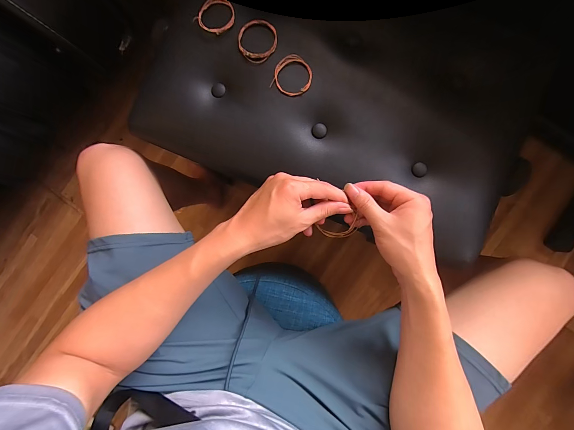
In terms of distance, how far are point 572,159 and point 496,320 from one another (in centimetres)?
86.6

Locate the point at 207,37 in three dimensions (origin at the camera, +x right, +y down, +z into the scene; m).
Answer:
(-0.116, -0.258, 0.402)

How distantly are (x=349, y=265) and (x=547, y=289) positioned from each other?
56.9 centimetres

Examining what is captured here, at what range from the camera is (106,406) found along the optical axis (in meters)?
0.37

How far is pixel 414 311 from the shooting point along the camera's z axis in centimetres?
31.0

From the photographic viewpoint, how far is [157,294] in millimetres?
306

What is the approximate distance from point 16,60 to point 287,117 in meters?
0.76

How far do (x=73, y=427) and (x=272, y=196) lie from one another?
0.27m

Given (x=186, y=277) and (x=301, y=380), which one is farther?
(x=301, y=380)

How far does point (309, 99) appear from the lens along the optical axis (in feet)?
1.29

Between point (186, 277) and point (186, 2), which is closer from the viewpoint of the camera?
point (186, 277)

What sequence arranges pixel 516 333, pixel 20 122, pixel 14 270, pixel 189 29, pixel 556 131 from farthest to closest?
pixel 14 270 → pixel 556 131 → pixel 20 122 → pixel 189 29 → pixel 516 333

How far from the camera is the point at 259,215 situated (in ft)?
1.02

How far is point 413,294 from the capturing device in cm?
30.6

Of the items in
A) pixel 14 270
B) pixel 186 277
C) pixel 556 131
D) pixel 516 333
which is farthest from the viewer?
pixel 14 270

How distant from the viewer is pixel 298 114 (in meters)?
0.40

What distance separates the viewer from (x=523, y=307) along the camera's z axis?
1.180ft

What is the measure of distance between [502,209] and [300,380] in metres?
0.92

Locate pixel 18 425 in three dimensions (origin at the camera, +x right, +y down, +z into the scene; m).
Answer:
(-0.201, 0.158, 0.207)

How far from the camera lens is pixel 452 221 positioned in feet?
1.28

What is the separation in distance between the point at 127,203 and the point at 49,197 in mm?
856

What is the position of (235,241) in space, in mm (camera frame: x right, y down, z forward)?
(-58, 30, 309)

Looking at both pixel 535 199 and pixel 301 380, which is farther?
pixel 535 199
